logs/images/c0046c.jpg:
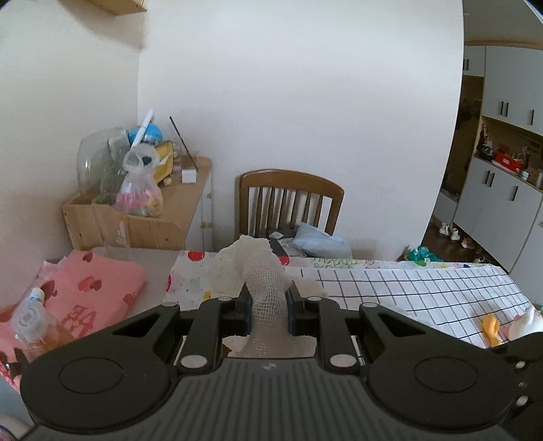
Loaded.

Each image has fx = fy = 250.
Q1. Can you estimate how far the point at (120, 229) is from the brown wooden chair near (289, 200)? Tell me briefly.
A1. It comes to 0.797 m.

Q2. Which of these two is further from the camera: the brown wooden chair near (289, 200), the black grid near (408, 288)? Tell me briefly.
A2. Looks like the brown wooden chair.

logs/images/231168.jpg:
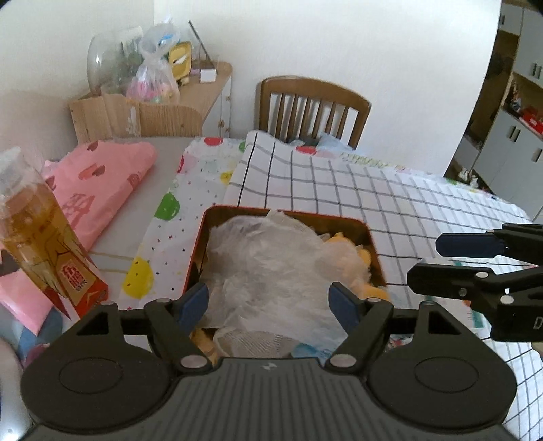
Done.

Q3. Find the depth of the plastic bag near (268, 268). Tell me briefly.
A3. Approximately 0.205 m.

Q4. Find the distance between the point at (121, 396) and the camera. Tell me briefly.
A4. It's 0.040 m away.

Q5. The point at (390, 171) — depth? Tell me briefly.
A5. The camera is 0.497 m from the point at (390, 171).

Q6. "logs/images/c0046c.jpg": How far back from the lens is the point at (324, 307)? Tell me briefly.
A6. Approximately 0.099 m.

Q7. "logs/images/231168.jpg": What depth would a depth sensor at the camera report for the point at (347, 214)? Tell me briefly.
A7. 0.383 m.

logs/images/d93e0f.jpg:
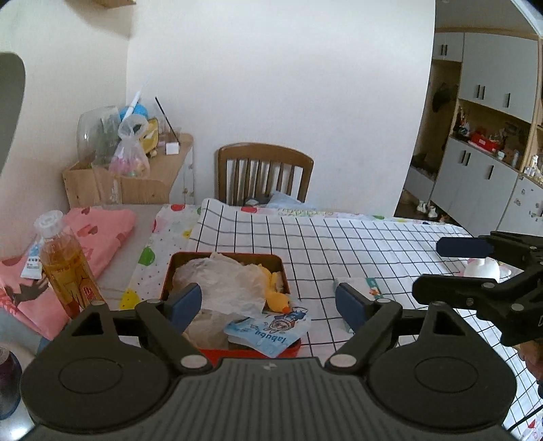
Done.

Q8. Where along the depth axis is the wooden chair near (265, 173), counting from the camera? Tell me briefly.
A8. Around 1.275 m.

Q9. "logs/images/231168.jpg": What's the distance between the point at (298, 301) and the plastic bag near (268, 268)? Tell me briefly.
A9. About 0.038 m apart.

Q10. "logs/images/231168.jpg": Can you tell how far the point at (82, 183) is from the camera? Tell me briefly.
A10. It's about 0.348 m away.

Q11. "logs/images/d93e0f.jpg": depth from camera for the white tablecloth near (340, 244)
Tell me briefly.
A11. Around 0.592 m.

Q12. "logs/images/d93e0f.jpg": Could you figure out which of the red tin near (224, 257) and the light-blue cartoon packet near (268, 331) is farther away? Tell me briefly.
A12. The red tin is deeper.

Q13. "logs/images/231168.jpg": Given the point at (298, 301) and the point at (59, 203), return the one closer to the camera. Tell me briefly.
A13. Pretty sure it's the point at (298, 301).

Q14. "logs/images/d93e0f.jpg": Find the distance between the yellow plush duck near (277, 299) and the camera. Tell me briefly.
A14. Close to 0.338 m.

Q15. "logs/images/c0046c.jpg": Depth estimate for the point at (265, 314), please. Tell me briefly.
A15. I'd estimate 0.126 m.

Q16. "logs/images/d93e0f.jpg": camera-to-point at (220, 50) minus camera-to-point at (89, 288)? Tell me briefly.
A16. About 0.673 m further away.

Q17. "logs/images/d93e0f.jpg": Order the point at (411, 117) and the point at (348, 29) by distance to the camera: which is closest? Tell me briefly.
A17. Looks like the point at (348, 29).

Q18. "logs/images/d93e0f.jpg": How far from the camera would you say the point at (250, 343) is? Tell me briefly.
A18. The point at (250, 343) sits about 0.272 m away.

